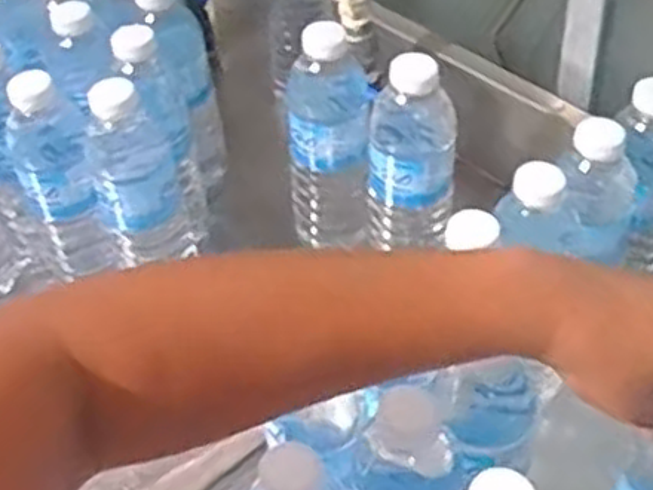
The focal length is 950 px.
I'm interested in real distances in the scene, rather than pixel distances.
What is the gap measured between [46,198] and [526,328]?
1.307 feet

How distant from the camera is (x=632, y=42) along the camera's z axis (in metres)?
0.72

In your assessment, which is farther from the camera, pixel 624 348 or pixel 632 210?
pixel 632 210

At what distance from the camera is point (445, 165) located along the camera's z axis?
2.204ft

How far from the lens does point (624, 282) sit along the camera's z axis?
448 millimetres

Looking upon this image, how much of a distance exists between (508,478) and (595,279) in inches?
3.99

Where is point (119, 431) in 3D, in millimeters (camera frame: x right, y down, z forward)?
(-76, 68, 355)

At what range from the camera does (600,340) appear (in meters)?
0.42

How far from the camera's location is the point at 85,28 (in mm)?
717

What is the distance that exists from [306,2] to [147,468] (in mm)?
447

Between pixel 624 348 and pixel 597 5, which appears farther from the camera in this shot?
pixel 597 5

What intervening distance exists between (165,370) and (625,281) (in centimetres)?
22.1

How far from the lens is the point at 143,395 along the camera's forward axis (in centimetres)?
35.2

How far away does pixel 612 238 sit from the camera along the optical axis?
651 millimetres

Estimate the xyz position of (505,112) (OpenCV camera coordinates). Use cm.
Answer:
(14.8, -11.1, 79.1)

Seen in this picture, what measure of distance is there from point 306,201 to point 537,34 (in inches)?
10.72

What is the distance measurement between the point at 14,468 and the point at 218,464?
1.148ft

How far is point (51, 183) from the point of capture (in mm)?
673

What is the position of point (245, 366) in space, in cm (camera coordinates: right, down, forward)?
(-3.2, 4.6, 37.5)

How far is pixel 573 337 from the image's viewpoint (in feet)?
1.38
